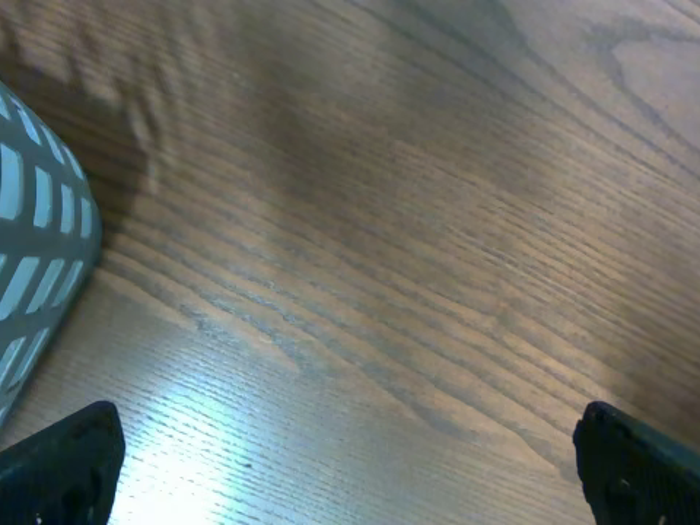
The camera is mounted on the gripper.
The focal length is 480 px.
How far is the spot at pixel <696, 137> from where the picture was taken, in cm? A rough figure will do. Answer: 29 cm
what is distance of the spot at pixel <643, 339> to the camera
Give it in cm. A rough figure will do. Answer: 28 cm
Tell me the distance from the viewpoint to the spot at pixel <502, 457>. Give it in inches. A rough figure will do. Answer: 11 in
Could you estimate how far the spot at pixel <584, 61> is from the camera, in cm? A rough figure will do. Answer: 29 cm
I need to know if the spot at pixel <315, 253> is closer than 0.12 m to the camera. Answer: no
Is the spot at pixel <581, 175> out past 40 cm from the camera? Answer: no
